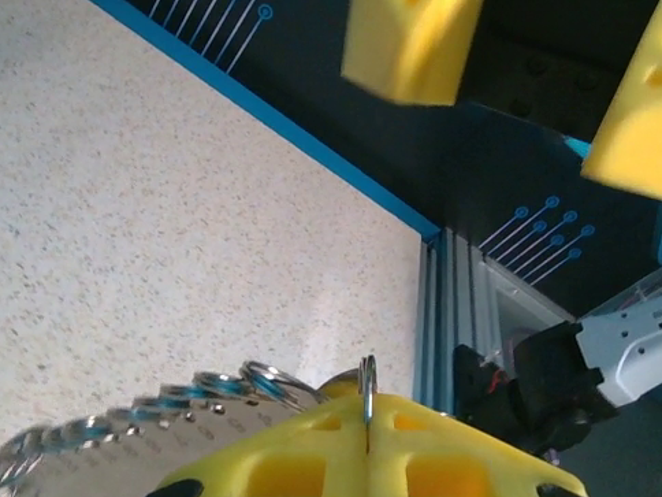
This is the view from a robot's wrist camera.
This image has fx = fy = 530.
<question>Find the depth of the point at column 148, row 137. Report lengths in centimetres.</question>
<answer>51.3 centimetres.</answer>
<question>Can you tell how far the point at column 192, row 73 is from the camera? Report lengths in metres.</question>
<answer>0.618 metres.</answer>
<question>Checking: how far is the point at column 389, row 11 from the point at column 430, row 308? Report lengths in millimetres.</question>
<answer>538 millimetres.</answer>
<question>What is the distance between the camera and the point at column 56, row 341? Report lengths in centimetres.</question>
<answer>35.2 centimetres.</answer>
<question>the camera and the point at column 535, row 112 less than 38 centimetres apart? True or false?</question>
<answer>True.</answer>
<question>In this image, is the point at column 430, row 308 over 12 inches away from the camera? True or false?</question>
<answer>True.</answer>
